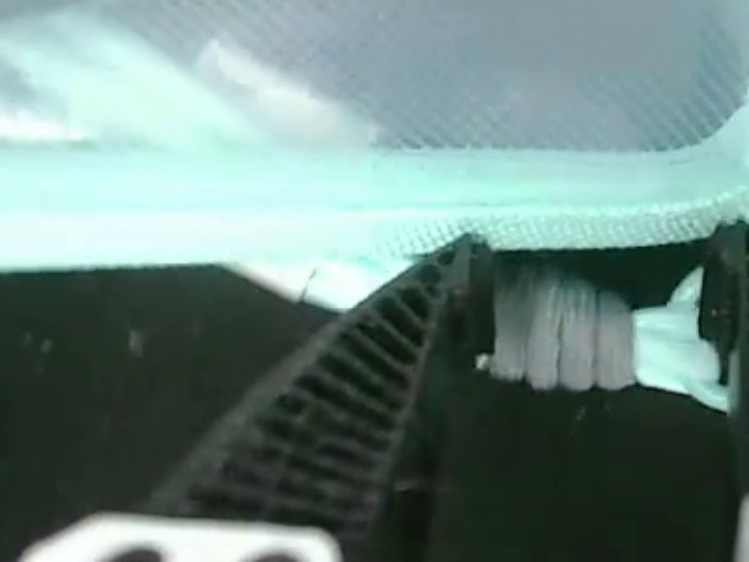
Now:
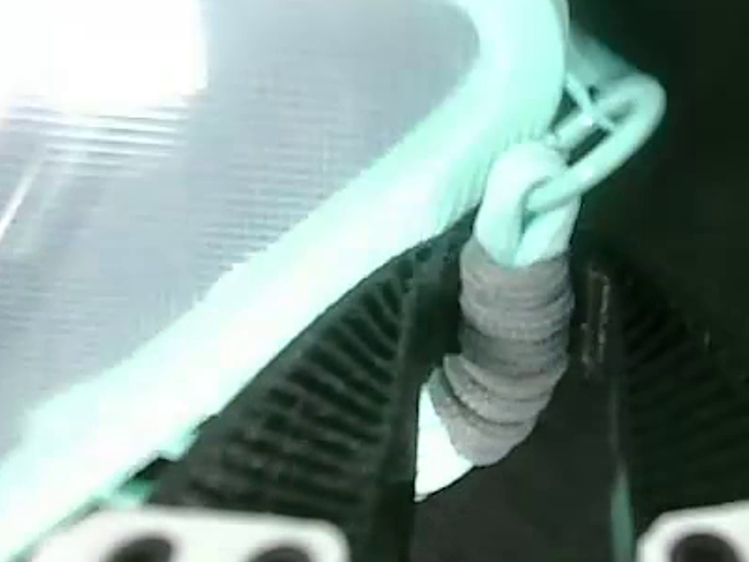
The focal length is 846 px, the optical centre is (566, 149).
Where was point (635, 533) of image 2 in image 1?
on the gripper
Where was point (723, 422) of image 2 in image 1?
on the gripper
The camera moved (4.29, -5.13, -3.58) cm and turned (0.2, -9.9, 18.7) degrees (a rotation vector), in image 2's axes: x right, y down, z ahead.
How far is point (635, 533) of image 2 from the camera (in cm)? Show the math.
Same point in image 1: it moves with the camera, so can't triangulate
Estimated depth: about 8.1 cm
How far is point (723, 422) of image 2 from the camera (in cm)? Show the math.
Same point in image 1: it moves with the camera, so can't triangulate
Estimated depth: about 9.4 cm
